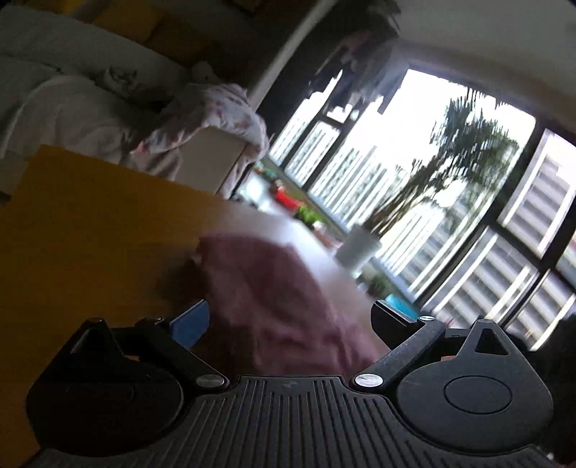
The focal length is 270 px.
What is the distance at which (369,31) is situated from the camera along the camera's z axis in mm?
1735

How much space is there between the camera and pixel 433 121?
209.6 centimetres

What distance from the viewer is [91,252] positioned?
0.20m

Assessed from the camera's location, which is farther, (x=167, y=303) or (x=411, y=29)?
(x=411, y=29)

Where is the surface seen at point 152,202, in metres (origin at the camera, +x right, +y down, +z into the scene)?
(-0.187, -0.049, 0.336)

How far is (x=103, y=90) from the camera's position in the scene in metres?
0.84

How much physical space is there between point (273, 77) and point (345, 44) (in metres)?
1.20

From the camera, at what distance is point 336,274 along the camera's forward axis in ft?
1.79

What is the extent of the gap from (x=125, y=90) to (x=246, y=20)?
91.9 centimetres

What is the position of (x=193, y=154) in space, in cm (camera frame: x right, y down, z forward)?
(-34.0, -29.7, 88.7)

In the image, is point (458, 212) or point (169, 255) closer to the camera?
point (169, 255)

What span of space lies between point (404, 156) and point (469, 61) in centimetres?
130.4

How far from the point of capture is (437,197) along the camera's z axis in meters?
2.03

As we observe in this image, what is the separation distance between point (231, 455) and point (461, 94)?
2.84m

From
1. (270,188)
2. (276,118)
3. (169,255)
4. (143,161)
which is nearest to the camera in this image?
(169,255)

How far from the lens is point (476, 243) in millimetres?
1850

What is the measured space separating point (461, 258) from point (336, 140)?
210.2 cm

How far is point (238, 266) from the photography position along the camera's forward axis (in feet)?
0.87

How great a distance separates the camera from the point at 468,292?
1.87m

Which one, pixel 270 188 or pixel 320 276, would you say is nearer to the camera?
pixel 320 276

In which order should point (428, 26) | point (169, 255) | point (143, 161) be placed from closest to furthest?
point (169, 255) < point (143, 161) < point (428, 26)

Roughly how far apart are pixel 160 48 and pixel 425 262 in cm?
252.5

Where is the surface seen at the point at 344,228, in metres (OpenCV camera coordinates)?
(0.593, -0.108, 2.839)
